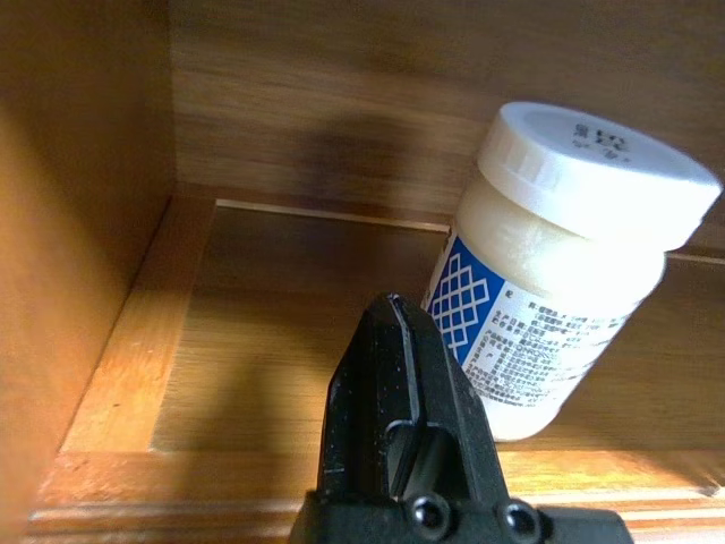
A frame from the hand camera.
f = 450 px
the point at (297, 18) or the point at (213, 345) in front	the point at (213, 345)
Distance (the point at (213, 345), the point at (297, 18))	0.162 meters
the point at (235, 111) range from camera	0.245 meters
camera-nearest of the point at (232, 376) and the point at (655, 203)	the point at (655, 203)
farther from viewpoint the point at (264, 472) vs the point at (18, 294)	the point at (264, 472)
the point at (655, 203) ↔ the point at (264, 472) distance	0.124 meters
